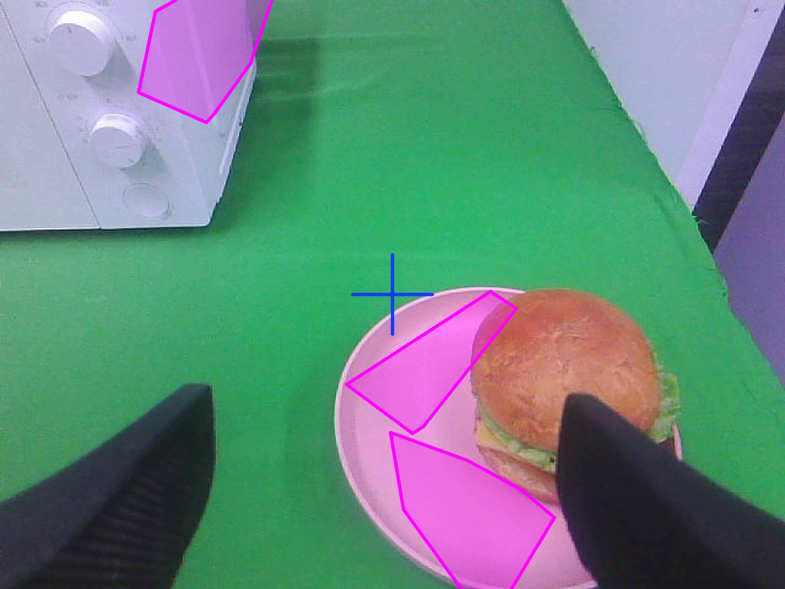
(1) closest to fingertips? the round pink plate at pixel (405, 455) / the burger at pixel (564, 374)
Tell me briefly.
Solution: Nearer: the burger
